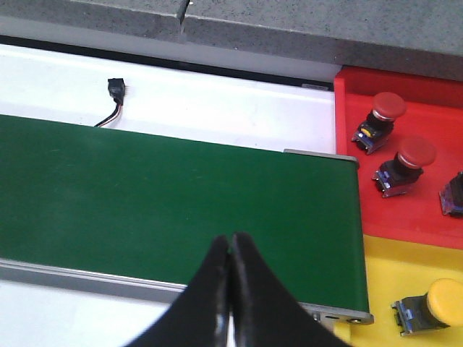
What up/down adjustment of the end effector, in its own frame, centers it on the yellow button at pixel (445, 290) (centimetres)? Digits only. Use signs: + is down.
12.6

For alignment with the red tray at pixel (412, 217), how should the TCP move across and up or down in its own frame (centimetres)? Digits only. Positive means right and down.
(20.4, 12.8)

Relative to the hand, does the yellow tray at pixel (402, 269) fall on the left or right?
right

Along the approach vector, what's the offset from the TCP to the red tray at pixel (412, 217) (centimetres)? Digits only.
26.6

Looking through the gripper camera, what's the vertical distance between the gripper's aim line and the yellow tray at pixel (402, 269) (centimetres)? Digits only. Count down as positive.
16.2

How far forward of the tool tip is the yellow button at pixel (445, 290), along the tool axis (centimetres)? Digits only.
14.0

